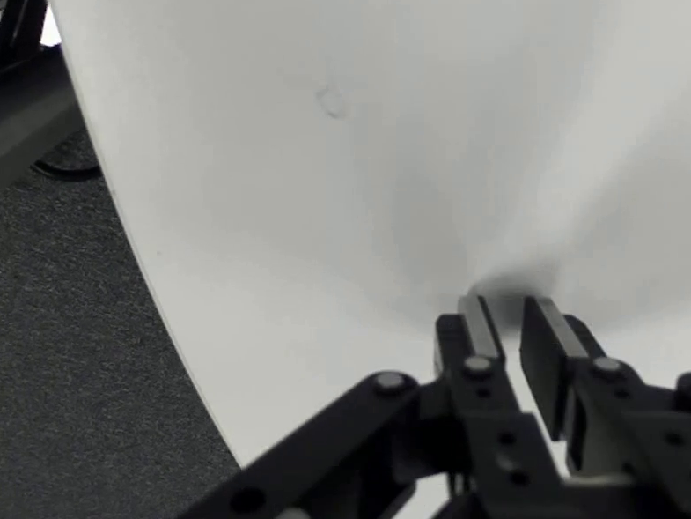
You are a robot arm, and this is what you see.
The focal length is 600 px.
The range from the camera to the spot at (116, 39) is 14.5 centimeters.
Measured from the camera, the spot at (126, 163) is 16.3 centimeters away.
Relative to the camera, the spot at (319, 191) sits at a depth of 15.9 centimeters.
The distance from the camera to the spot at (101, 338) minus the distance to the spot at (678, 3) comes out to 117.3 centimeters.
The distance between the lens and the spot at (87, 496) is 162.5 centimeters.
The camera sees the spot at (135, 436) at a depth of 146.1 centimeters.
